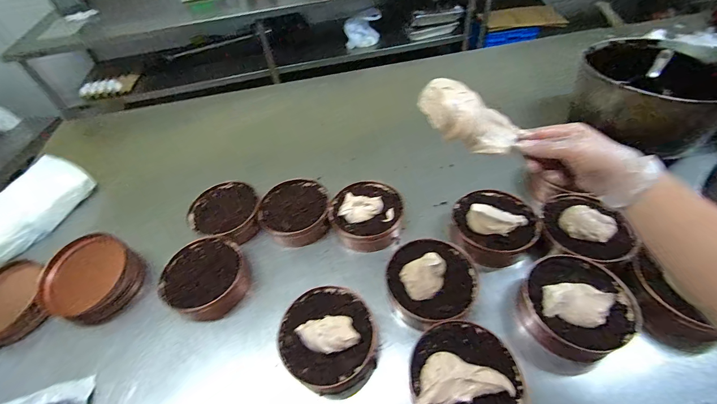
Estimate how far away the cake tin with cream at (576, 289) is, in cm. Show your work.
Opposite edges: (516, 308), (639, 308)
Physical size ≈ 19.3 cm
Size in pixels = 639 - 516 = 123 px
Focal length ≈ 320 px
Distance = focal length * physical size / size in pixels = 320 * 19.3 / 123 = 50.2 cm
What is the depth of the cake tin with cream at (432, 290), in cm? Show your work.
Opposite edges: (385, 284), (478, 284)
Physical size ≈ 15.8 cm
Size in pixels = 478 - 385 = 93 px
Distance = focal length * physical size / size in pixels = 320 * 15.8 / 93 = 54.4 cm
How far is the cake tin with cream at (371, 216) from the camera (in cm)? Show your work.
Opposite edges: (328, 214), (404, 214)
Physical size ≈ 16.0 cm
Size in pixels = 404 - 328 = 76 px
Distance = focal length * physical size / size in pixels = 320 * 16.0 / 76 = 67.4 cm
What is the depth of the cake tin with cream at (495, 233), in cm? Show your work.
Opposite edges: (450, 228), (541, 228)
Physical size ≈ 17.4 cm
Size in pixels = 541 - 450 = 91 px
Distance = focal length * physical size / size in pixels = 320 * 17.4 / 91 = 61.2 cm
